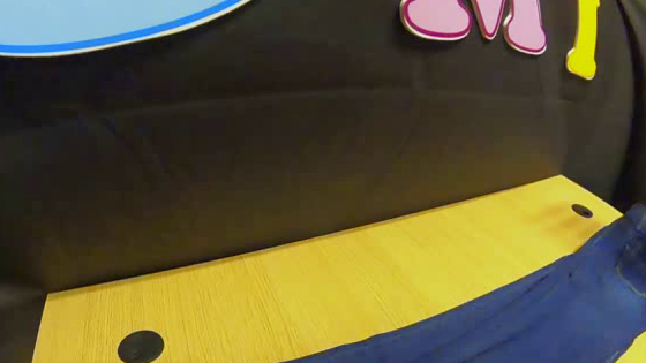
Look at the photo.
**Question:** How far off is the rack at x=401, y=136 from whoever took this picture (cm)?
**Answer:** not in this picture

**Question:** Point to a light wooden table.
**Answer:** x=258, y=294

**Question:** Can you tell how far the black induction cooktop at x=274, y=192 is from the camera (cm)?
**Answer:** no black induction cooktop in this image

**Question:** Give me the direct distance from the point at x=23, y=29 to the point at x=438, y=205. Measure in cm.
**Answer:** 58.9

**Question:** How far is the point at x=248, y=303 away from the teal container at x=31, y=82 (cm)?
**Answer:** not in view

